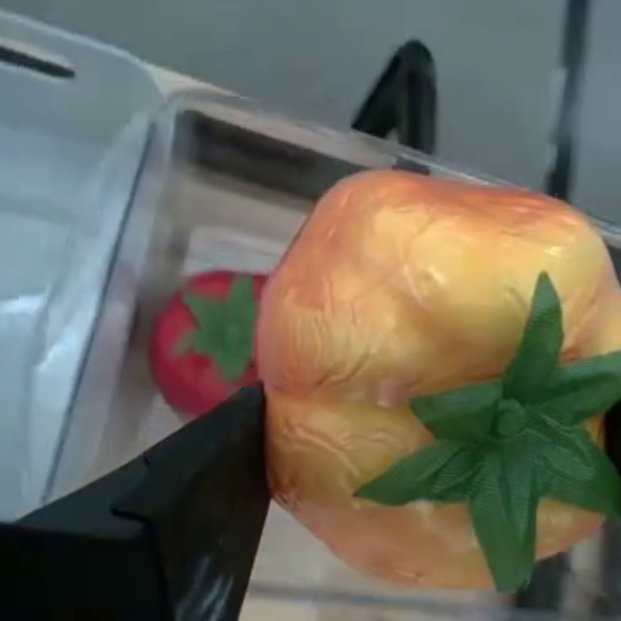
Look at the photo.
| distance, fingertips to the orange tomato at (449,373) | 2.8 centimeters |
